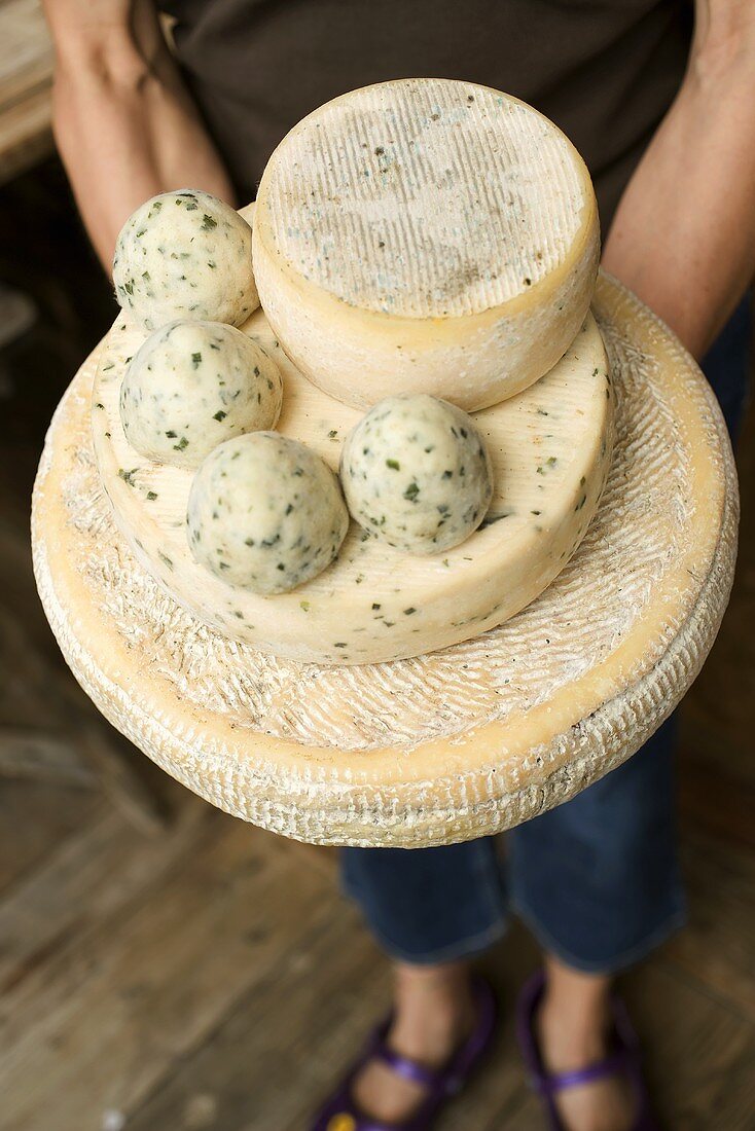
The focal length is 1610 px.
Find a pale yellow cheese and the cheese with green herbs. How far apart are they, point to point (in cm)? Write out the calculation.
Pale yellow cheese: pixel (434, 702), depth ≈ 73.3 cm
Cheese with green herbs: pixel (368, 569), depth ≈ 70.7 cm
Difference across the image ≈ 6.8 cm
Depth difference = 73.3 - 70.7 = 2.6 cm
Straight-line distance = √(difference across the image² + depth difference²) = √(6.8² + 2.6²) = 7.3 cm
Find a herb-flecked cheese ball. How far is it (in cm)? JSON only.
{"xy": [265, 513], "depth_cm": 67.2}
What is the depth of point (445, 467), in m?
0.67
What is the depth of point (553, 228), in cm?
69.8
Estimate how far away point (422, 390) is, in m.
0.70
